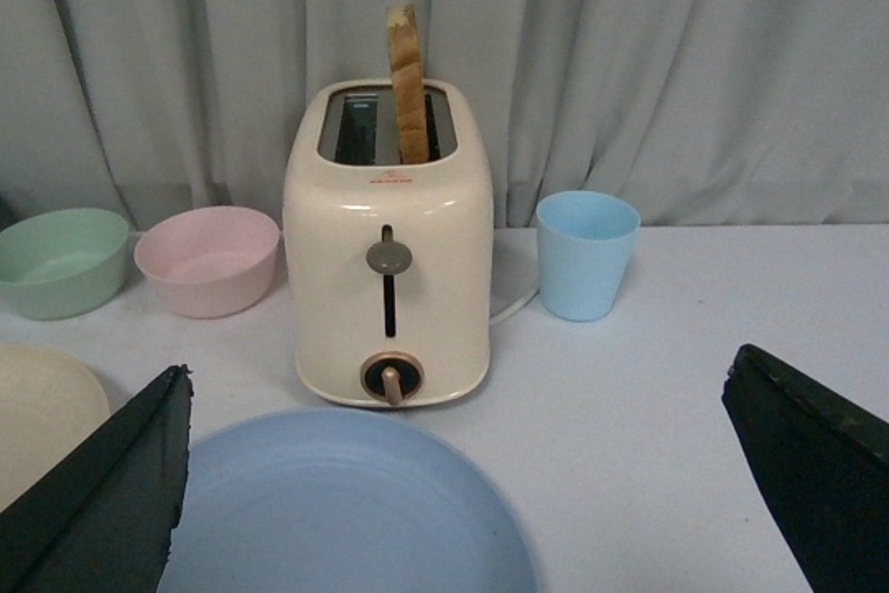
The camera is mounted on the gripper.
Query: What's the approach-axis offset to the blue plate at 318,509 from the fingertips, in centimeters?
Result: Approx. 15.9 centimeters.
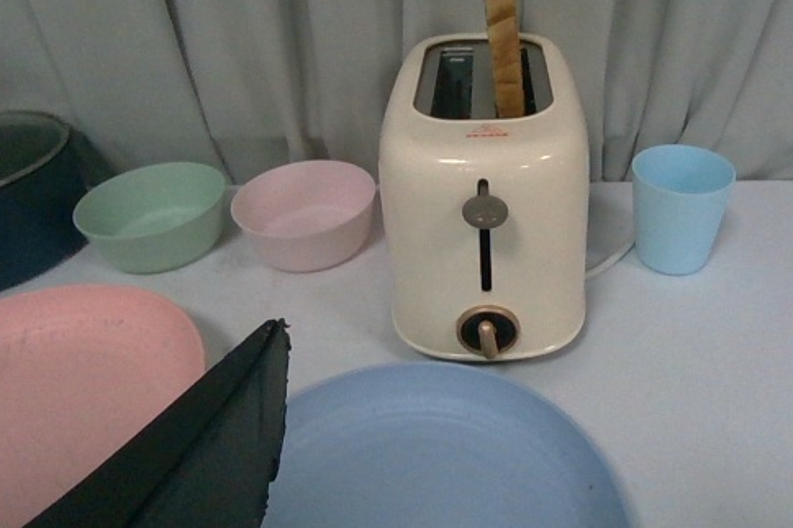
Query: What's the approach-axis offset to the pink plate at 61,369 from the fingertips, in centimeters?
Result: Approx. 22.9 centimeters.
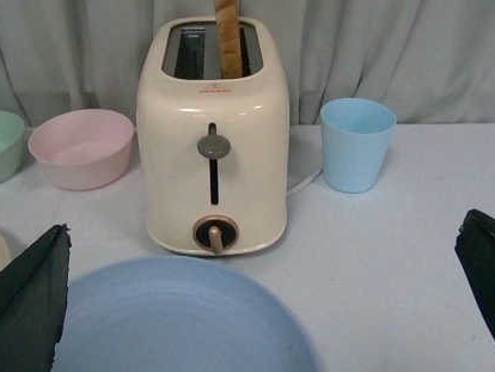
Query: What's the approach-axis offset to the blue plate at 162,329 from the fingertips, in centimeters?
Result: Approx. 15.8 centimeters.
